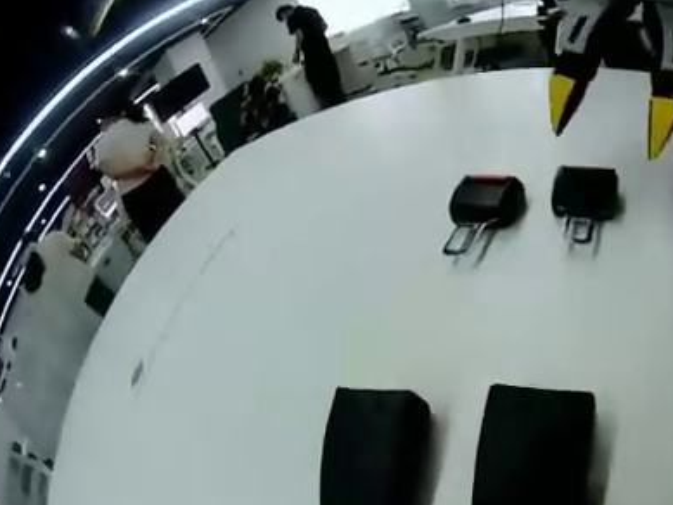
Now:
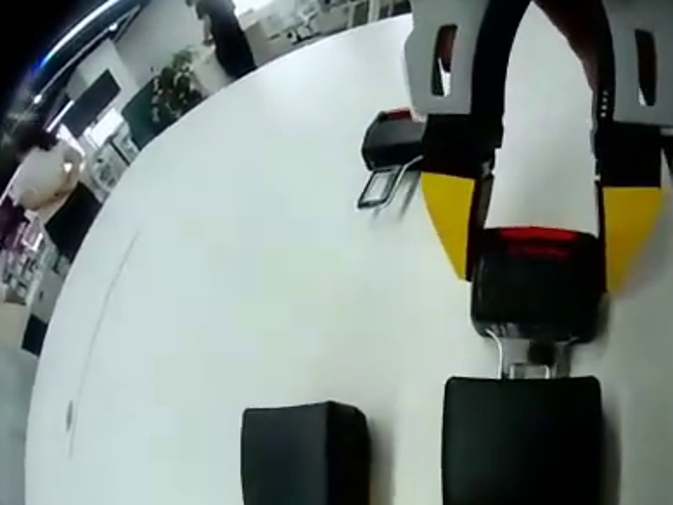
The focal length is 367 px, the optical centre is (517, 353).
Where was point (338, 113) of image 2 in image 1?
[425, 163]
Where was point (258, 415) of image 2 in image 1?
[348, 394]
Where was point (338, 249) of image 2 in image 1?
[421, 282]
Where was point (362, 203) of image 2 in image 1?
[446, 250]
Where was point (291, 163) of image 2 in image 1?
[383, 202]
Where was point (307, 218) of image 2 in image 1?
[396, 253]
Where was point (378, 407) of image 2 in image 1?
[440, 403]
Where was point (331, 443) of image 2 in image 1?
[404, 417]
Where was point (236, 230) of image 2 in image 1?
[332, 251]
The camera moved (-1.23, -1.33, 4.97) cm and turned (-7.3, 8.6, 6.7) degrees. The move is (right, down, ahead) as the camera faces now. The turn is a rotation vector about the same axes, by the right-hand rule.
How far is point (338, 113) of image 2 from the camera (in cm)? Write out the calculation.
Match in image 1: (425, 163)
Lens distortion: too large to triangulate
Estimated depth ≈ 24.1 cm
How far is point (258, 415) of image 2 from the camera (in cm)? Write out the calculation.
Match in image 1: (348, 394)
Lens distortion: too large to triangulate
Estimated depth ≈ 11.2 cm
